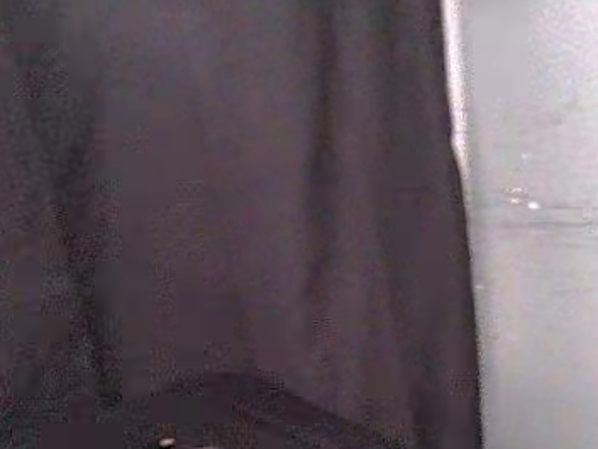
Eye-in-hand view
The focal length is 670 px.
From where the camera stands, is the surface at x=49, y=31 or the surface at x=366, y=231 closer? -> surface at x=49, y=31
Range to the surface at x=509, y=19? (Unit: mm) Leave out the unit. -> 788
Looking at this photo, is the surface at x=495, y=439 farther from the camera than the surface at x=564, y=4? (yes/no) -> yes
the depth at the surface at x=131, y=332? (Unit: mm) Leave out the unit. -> 818
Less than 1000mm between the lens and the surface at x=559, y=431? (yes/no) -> yes
